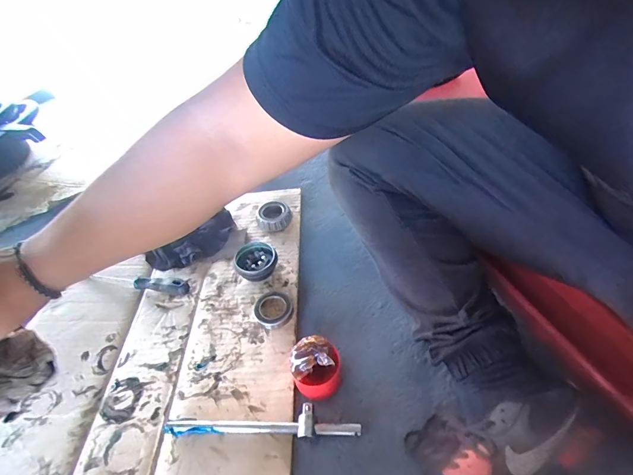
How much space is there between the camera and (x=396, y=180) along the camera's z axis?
0.46m

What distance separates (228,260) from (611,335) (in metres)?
0.56

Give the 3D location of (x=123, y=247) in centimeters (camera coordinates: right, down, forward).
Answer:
(-19.0, 1.0, 35.3)

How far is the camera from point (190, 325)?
22.38 inches

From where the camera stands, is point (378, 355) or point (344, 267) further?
point (344, 267)

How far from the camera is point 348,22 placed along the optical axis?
0.694 ft

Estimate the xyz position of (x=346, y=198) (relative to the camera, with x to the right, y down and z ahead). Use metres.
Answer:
(0.043, -0.056, 0.513)

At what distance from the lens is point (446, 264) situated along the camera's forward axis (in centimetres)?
44.8

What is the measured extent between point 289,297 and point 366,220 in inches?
7.68

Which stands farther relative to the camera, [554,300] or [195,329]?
[195,329]

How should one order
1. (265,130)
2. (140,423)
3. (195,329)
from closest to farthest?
1. (265,130)
2. (140,423)
3. (195,329)

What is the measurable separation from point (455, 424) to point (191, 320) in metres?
0.40

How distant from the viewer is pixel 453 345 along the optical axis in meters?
0.41

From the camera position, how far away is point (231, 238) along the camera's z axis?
0.69 meters

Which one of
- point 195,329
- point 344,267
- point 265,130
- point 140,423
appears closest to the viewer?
point 265,130

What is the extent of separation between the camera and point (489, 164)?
0.41m

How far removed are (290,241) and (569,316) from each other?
1.437 ft

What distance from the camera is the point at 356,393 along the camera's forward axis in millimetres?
477

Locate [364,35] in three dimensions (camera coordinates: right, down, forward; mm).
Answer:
(29, -119, 212)

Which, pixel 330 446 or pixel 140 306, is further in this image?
pixel 140 306

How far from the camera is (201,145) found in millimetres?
304

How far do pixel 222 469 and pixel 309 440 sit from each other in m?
0.11

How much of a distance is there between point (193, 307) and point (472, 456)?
439 millimetres
